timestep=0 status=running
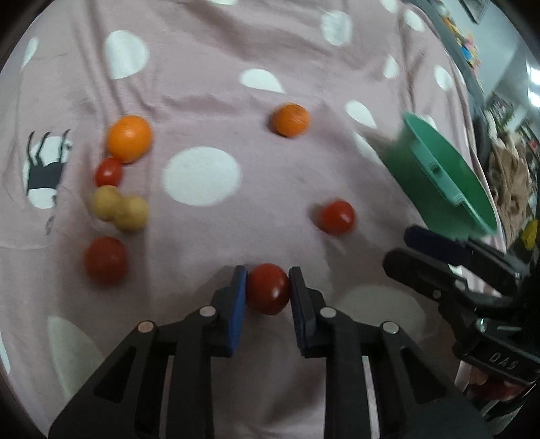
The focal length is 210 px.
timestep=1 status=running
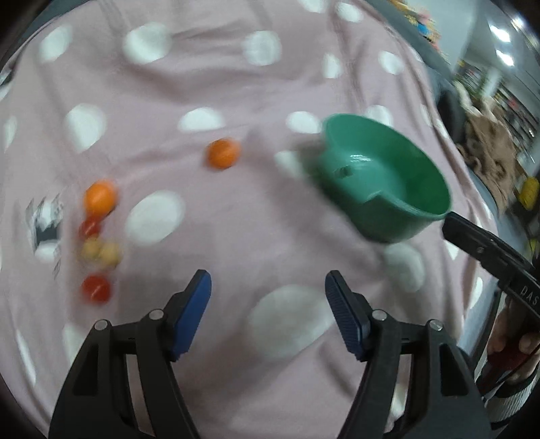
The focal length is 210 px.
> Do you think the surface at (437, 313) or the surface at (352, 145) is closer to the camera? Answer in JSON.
{"result": "surface at (437, 313)"}
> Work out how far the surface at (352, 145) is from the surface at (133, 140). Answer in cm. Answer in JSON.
{"result_cm": 33.1}
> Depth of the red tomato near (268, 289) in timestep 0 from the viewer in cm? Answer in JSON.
{"result_cm": 10.3}
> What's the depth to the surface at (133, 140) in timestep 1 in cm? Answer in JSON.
{"result_cm": 22.3}
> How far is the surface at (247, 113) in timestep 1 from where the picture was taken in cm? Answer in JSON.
{"result_cm": 33.3}
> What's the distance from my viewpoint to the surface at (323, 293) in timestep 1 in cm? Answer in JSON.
{"result_cm": 16.0}
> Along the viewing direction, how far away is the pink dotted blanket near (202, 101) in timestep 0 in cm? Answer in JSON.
{"result_cm": 19.0}
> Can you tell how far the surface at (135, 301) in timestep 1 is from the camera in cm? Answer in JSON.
{"result_cm": 14.7}
